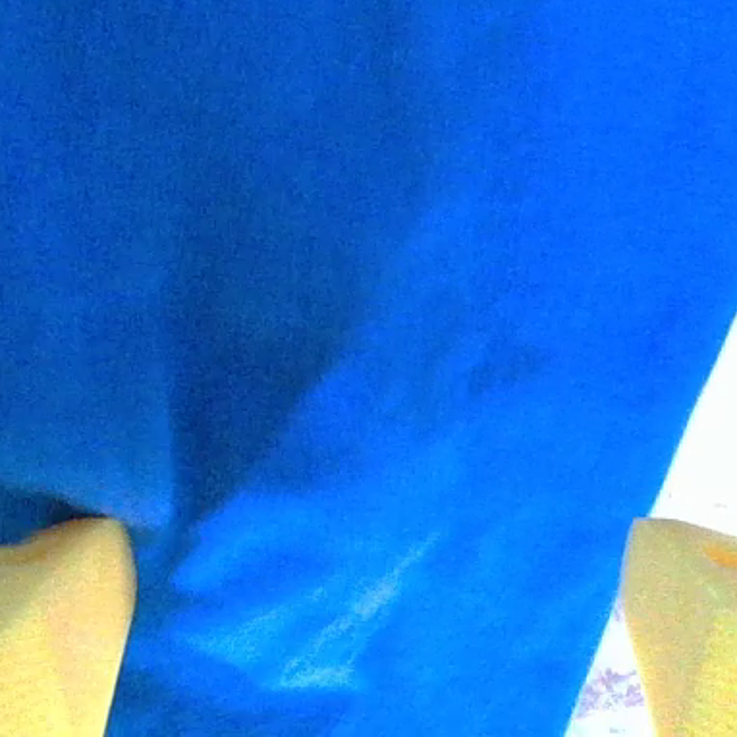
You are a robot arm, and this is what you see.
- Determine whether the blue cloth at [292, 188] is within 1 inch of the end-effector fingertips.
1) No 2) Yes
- 1
